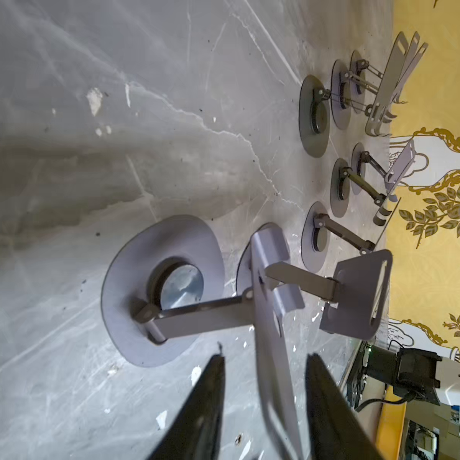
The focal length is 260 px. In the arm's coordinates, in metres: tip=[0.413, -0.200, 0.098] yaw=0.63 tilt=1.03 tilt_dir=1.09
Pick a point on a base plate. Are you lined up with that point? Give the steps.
Base plate: at (314, 141)
Spot straight below the gripper: (149, 319)
Error right in the picture ≈ 0.216 m
Error up in the picture ≈ 0.123 m
Picture right, in the arm's axes = (cos(yaw), sin(yaw)) = (cos(0.63), sin(0.63)) = (0.808, 0.589)
Picture up, in the arm's axes = (-sin(yaw), cos(yaw)) = (-0.589, 0.808)
Move = error right · picture right + error up · picture up = 0.216 · (0.808, 0.589) + 0.123 · (-0.589, 0.808) = (0.102, 0.227) m
Goal = tip + move = (0.413, -0.200) + (0.102, 0.227) = (0.515, 0.027) m
Length of the move = √(0.102² + 0.227²) = 0.249 m
Lined up (within 0.02 m)? 0.249 ≥ 0.02, so no
